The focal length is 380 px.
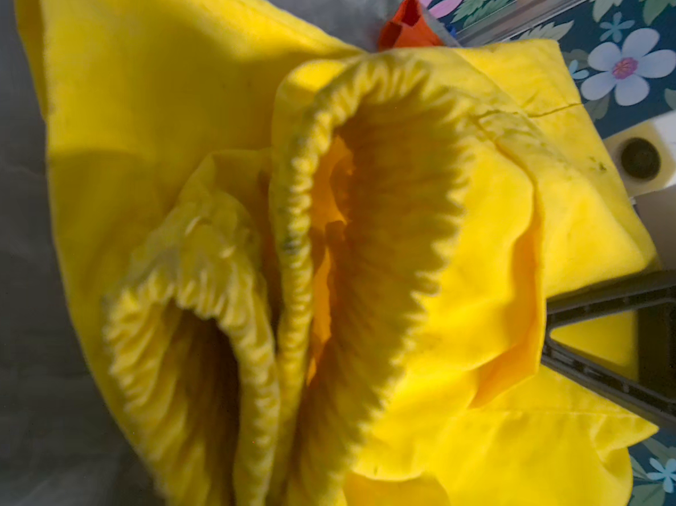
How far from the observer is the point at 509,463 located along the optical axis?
0.650ft

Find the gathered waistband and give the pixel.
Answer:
(298,191)

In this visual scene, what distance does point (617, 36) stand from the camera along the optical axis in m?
0.59

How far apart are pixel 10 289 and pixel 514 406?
0.22 meters

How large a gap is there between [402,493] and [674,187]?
0.19 metres

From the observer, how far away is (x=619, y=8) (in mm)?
589

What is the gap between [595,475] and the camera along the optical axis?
204 mm

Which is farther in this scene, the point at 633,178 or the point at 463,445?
the point at 633,178

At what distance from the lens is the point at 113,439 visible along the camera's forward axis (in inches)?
4.87

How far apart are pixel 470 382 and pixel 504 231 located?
0.06m

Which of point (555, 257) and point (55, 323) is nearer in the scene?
point (55, 323)

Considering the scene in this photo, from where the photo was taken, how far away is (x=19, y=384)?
0.10 metres

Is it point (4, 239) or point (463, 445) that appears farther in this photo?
point (463, 445)

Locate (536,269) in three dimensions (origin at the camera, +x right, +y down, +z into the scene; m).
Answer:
(0.070, 0.006, 0.157)

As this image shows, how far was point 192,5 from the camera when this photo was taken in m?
0.11

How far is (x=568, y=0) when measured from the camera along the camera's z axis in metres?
0.60

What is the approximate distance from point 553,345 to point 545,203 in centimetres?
6.5

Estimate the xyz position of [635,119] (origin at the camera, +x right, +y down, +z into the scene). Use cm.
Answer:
(37.3, -16.3, 58.3)
